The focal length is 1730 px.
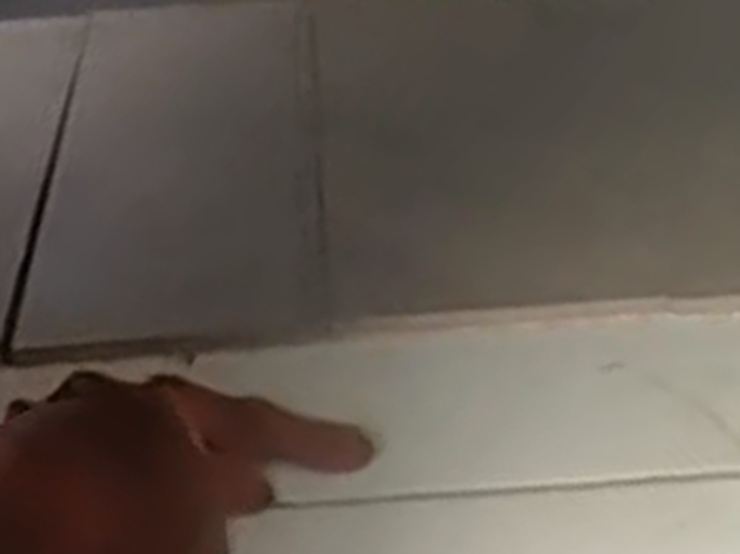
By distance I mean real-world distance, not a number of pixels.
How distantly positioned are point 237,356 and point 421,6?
0.40 m

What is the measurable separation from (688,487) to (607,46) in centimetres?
43.1

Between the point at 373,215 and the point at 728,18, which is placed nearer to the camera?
the point at 373,215

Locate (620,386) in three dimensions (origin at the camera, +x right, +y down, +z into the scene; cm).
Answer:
(9.4, 4.1, 64.8)

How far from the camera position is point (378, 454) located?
61.3cm

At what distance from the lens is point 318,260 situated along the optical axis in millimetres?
813

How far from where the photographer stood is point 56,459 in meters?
0.57

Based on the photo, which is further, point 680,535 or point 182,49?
point 182,49

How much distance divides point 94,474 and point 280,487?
0.07 metres

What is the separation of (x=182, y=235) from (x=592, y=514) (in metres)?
0.33

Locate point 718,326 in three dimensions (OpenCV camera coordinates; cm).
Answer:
(13.8, 1.9, 68.2)

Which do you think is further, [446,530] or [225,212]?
[225,212]

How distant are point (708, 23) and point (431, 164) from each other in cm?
23.3

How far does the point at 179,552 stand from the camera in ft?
1.79

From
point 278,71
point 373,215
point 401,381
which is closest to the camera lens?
point 401,381

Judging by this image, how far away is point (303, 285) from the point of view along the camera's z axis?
2.677 ft

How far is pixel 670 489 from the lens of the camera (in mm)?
596

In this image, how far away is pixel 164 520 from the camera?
552 millimetres

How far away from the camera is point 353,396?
651mm

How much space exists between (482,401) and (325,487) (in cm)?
7.7

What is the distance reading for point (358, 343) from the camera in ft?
2.24

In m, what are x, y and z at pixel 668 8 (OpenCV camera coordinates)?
(0.177, -0.159, 1.020)

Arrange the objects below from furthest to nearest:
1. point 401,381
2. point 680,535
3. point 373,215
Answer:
point 373,215 > point 401,381 > point 680,535
